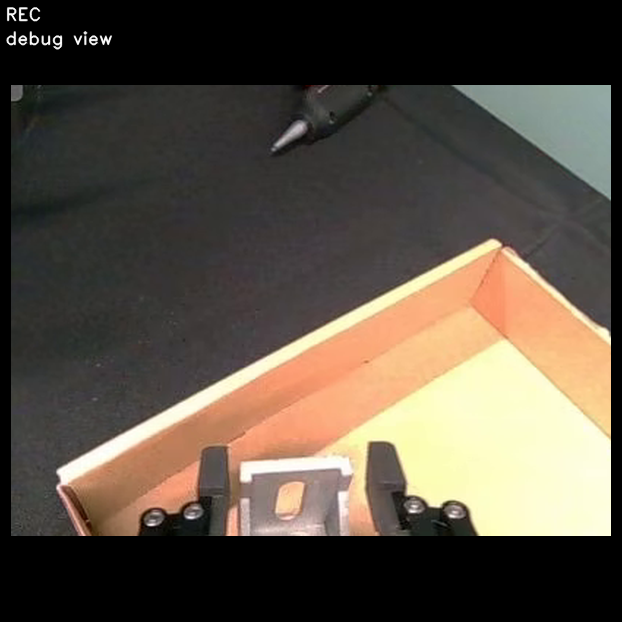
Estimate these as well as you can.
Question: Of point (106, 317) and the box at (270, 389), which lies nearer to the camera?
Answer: the box at (270, 389)

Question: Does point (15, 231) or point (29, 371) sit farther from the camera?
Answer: point (15, 231)

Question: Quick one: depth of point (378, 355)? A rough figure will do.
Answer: 26cm

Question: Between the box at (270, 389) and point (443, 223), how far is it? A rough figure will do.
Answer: 16cm

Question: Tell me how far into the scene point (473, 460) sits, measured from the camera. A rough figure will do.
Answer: 24cm

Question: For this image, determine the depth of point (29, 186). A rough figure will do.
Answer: 29cm

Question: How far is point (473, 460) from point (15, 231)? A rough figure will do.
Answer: 23cm

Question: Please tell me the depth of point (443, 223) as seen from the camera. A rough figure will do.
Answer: 32cm

